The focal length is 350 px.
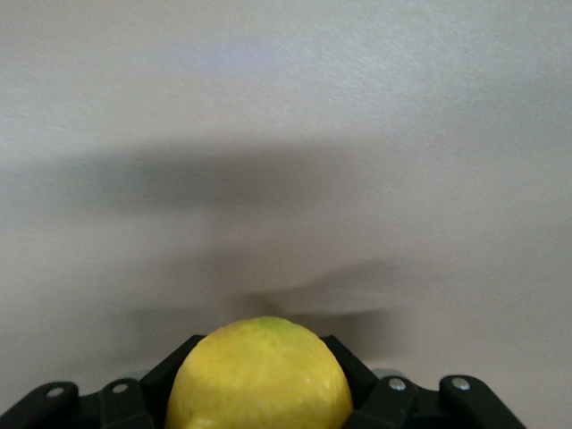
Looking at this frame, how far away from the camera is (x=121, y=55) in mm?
138

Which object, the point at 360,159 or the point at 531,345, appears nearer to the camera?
the point at 360,159

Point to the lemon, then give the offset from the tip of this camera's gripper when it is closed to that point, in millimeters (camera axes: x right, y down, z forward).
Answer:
(259, 390), offset (2, -7, -60)

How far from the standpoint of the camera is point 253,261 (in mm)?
160

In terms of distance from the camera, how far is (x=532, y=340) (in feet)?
0.553

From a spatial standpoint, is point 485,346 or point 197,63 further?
point 485,346

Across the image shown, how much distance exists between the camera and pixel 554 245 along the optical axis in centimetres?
15.6

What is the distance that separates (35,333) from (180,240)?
0.093 meters

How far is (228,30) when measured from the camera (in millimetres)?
135

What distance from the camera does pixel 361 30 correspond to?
134 millimetres

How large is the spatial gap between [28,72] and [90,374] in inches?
5.76

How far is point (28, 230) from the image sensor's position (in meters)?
0.158

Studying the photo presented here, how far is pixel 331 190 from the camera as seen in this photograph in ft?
0.495

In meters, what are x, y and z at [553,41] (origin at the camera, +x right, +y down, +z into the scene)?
(0.103, -0.068, 0.134)

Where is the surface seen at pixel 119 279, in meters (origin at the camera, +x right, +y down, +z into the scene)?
(-0.081, 0.030, 0.164)

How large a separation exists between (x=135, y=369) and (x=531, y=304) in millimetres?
199

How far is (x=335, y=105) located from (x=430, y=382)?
5.72 inches
